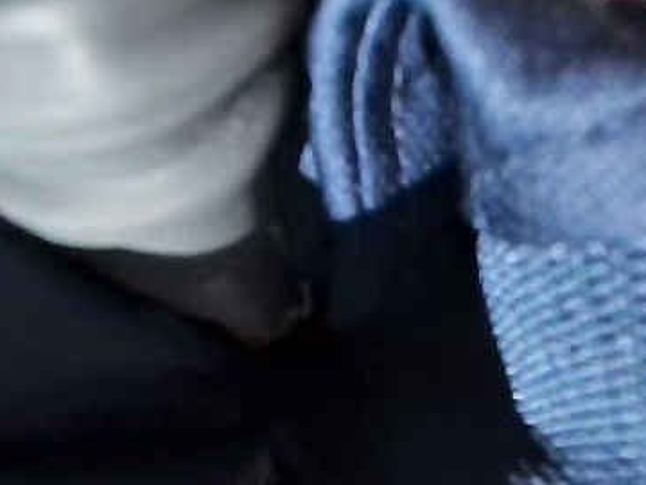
From the camera, how far is pixel (187, 60)? Answer in inches. Reply in plain English.
Answer: The z-distance from the camera to pixel (187, 60) is 2.5 inches.
depth of pixel (541, 13)
Answer in inches. Reply in plain English.
Answer: The scene depth at pixel (541, 13) is 2.2 inches.
In this picture, how far from the camera is pixel (521, 211)? Answer in inches. Reply in plain English.
Answer: Looking through the camera, pixel (521, 211) is about 2.2 inches away.
From this vantage point, how far off is pixel (72, 115)? Answer in inches. Reply in plain English.
Answer: The camera is separated from pixel (72, 115) by 2.5 inches.
How far would I have to move to get from pixel (187, 60) to pixel (541, 13) in a straight line? Answer in inches. Reply in plain English.
Answer: The real-world distance between pixel (187, 60) and pixel (541, 13) is approximately 1.4 inches.
I want to know how far pixel (153, 108) is from the camera. Answer in inches. Reply in plain English.
Answer: In this image, the depth of pixel (153, 108) is roughly 2.5 inches.
Give the depth of pixel (524, 230) relative to the camera. Answer in inches. Reply in plain English.
Answer: From the lens, pixel (524, 230) is about 2.2 inches away.
How far from the camera would you say pixel (183, 97) is? Answer in inches. Reply in plain English.
Answer: Pixel (183, 97) is at a depth of 2.5 inches.
